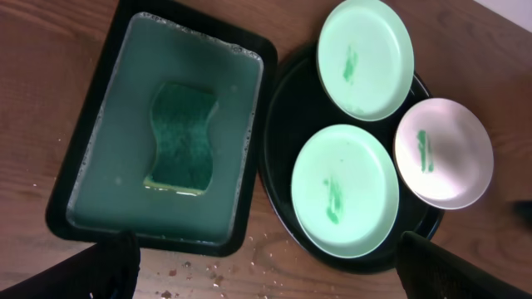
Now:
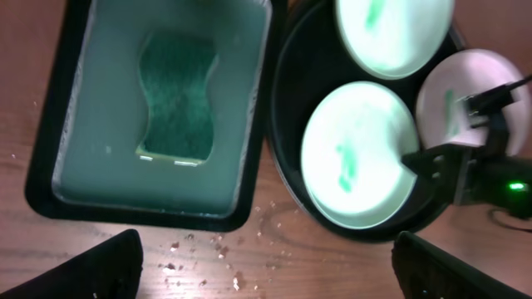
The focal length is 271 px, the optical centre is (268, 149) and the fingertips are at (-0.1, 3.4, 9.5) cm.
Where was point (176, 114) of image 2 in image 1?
[181, 150]
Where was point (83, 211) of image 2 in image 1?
[92, 234]
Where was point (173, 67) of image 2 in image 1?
[179, 111]
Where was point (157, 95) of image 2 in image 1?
[165, 133]
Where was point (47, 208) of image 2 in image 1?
[62, 231]
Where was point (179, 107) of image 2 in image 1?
[184, 144]
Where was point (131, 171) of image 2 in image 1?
[138, 200]
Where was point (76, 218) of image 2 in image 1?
[86, 239]
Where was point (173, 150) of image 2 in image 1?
[176, 181]
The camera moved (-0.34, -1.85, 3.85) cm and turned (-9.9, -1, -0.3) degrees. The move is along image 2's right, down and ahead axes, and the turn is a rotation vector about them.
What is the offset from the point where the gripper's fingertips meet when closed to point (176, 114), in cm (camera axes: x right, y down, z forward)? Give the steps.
In image 1: (181, 150)
Lens distortion: small
With the camera's turn undone = (181, 150) rotated by (9.9, 1, 0.3) degrees = (185, 102)
Disparity in y = 102 - 114 = -12 px
Pixels from centre = 102 - 149 = -47 px
Depth = (focal length * move down - pixels from centre * move ahead) / disparity = (271 * (-1.85) - (-47) * 3.85) / (-12) = (-501.35 - (-180.95)) / (-12) = -320.4 / (-12) = 26.7 cm
Right of the camera = (x - centre x) * depth / focal length = (176 - 268) * 26.7 / 271 = -9.1 cm
Down from the camera = (y - centre y) * depth / focal length = (114 - 149) * 26.7 / 271 = -3.4 cm
Offset = (right, down, depth) - fingertips = (-9.1, -3.4, 26.7) - (-0.1, 3.4, 9.5) = (-9.0, -6.8, 17.2) cm
Would closing now pinch that exact spot? no
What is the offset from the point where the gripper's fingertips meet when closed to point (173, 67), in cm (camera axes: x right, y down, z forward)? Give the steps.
In image 1: (179, 111)
Lens distortion: small
With the camera's turn undone = (179, 111) rotated by (9.9, 1, 0.3) degrees = (181, 61)
Disparity in x = 181 - 173 = 8 px, too small to triangulate
Estimated depth ~ 26.7 cm
Right of the camera ~ -9.5 cm
Down from the camera ~ -8.2 cm
Offset = (right, down, depth) - fingertips = (-9.5, -8.2, 26.7) - (-0.1, 3.4, 9.5) = (-9.4, -11.6, 17.2) cm
Would closing now pinch that exact spot? no
